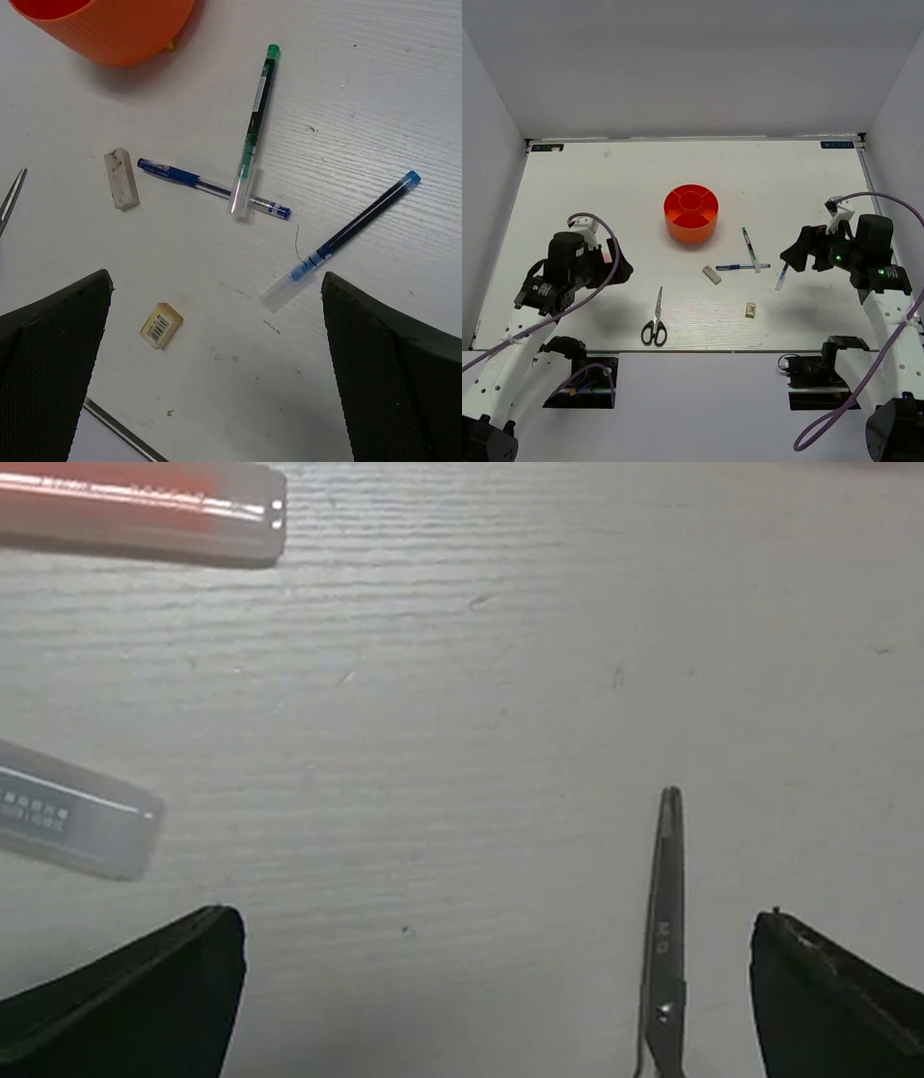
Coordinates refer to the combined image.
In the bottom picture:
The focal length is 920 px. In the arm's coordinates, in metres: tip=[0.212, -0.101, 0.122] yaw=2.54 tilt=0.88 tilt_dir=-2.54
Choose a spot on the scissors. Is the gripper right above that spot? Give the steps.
Scissors: pixel (660, 1052)
Going straight down, the gripper lands at: (348, 857)
Offset right in the image: about 0.099 m
Offset up in the image: about -0.068 m
Image right, in the arm's axes = (cos(yaw), sin(yaw)) = (cos(2.54), sin(2.54)) = (-0.824, 0.566)
Image up, in the arm's axes = (-sin(yaw), cos(yaw)) = (-0.566, -0.824)
Move = offset right * image right + offset up * image up = 0.099 * (-0.824, 0.566) + (-0.068) * (-0.566, -0.824) = (-0.043, 0.112) m
New position = tip + move = (0.212, -0.101) + (-0.043, 0.112) = (0.169, 0.011) m
Distance to move = sqrt((-0.043)^2 + 0.112^2) = 0.120 m
Lined up (within 0.02 m)? 0.120 >= 0.02, so no
